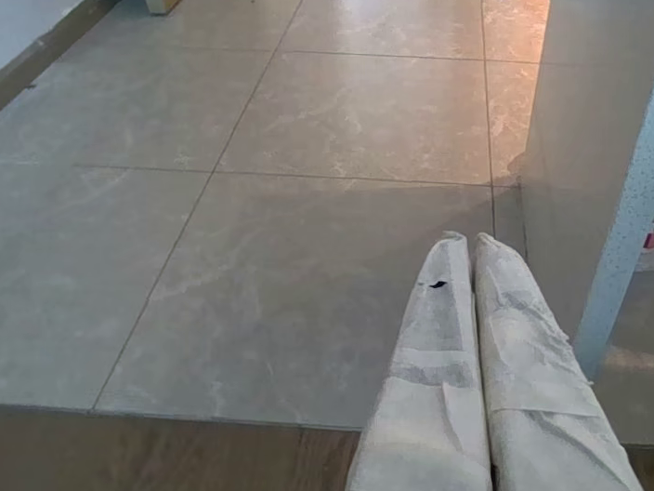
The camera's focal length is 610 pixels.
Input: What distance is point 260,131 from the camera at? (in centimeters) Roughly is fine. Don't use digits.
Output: One hundred fifty centimetres.
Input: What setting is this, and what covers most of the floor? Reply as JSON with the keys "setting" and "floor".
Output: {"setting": "indoors", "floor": "grey tiles"}
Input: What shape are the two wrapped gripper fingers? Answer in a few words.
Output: Long, tapering to narrow tips
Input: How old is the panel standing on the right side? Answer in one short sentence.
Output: I can't tell its age from the photo.
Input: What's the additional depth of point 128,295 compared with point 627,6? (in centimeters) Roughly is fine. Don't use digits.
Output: Fifty-five centimetres.
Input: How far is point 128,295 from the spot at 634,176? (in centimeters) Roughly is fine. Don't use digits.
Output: Eighty-six centimetres.
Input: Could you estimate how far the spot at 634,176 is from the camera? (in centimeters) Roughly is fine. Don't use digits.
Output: Fifty-three centimetres.
